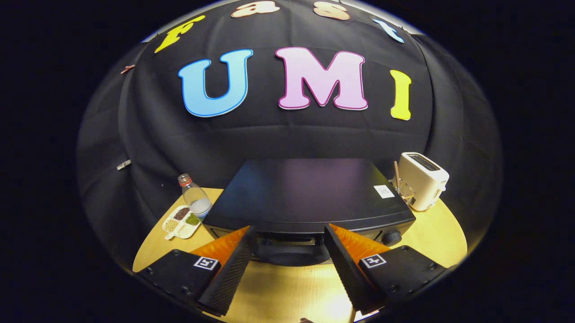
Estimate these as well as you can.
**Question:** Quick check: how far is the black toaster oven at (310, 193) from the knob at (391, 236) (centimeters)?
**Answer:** Close to 16.0 cm.

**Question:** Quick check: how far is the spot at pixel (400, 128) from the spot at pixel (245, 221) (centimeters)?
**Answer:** Close to 77.6 cm.

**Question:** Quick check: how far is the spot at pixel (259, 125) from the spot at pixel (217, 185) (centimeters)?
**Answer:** Close to 38.2 cm.

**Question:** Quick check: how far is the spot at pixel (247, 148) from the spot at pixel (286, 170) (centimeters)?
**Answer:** Close to 32.4 cm.

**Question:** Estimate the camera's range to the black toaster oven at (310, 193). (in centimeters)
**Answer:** Its depth is about 23.1 cm.

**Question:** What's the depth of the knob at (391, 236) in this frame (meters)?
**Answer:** Somewhere near 0.165 m.

